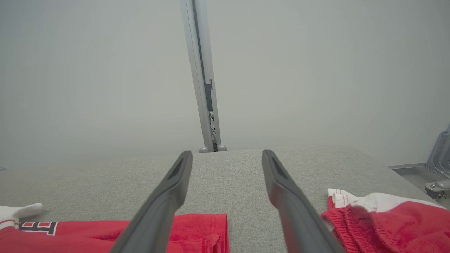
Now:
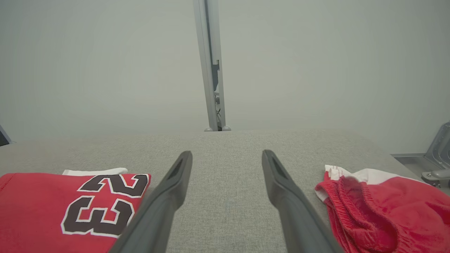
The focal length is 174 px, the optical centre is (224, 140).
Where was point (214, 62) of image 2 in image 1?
[207, 81]
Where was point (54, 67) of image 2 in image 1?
[44, 91]
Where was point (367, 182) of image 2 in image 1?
[377, 211]
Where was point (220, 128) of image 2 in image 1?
[216, 146]
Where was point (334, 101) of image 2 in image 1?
[329, 115]
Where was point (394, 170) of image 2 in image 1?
[401, 190]
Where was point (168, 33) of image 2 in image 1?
[159, 55]
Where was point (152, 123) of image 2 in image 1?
[145, 144]
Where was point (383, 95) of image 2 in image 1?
[378, 107]
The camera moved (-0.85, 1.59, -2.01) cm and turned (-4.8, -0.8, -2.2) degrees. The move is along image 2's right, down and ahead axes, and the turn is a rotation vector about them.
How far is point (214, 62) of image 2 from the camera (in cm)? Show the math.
Same point in image 1: (207, 81)
Lens distortion: small
Corrected for the turn = (207, 81) rotated by (4.8, 0.8, 2.2) degrees = (212, 64)
Shift in x = 212 - 214 = -2 px, too small to triangulate
Depth by eye ~ 62.7 cm
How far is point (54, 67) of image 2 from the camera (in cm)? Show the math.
Same point in image 1: (44, 91)
Lens distortion: too large to triangulate
Depth by eye ~ 63.6 cm
